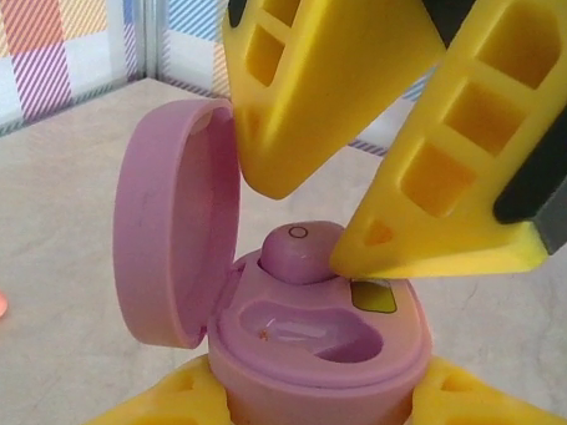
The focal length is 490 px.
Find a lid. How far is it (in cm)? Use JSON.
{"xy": [166, 287], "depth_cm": 6.5}
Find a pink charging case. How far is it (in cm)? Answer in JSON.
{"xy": [293, 332], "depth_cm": 8.8}
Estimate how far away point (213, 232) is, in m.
0.11
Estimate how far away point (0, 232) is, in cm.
46.7
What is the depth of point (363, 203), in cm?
8.7
